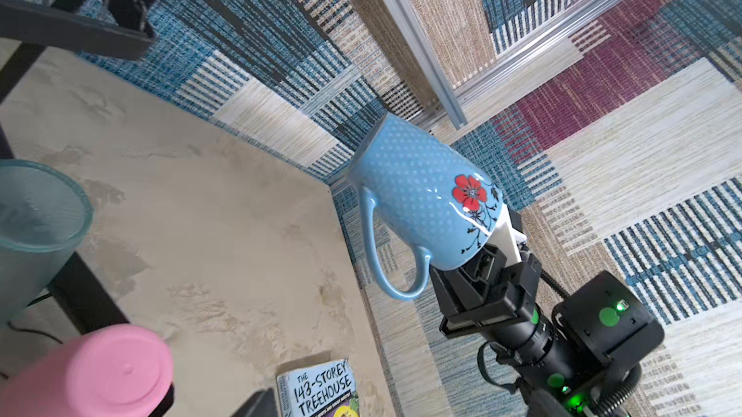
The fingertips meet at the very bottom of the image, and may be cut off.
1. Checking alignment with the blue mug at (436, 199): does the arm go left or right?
Right
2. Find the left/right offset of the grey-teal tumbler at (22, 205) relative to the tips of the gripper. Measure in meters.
0.224 meters to the left
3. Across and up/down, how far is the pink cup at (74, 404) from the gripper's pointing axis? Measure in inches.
7.4 inches to the left, 3.2 inches down
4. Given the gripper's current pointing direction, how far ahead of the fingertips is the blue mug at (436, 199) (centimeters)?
14.4 centimeters
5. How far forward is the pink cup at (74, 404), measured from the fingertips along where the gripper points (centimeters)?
5.8 centimeters
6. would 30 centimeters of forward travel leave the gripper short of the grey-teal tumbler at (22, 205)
No
